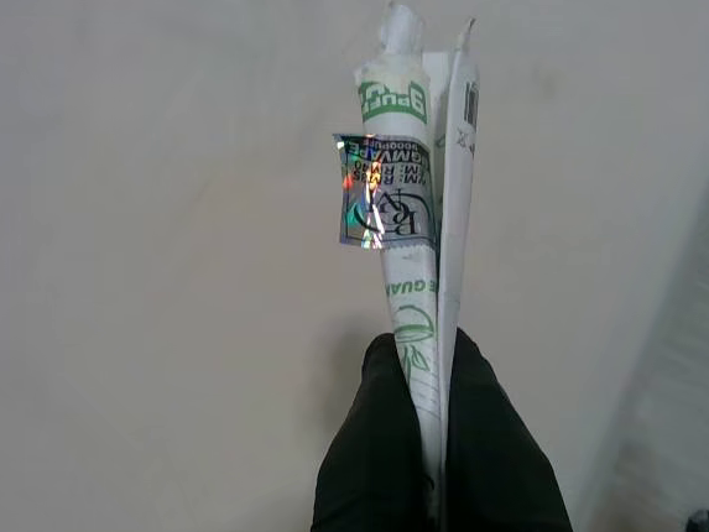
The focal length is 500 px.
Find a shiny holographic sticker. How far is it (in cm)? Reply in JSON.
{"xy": [387, 197], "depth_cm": 8.3}
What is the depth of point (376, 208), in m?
0.08
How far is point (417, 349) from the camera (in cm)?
7.6
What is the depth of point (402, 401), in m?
0.07
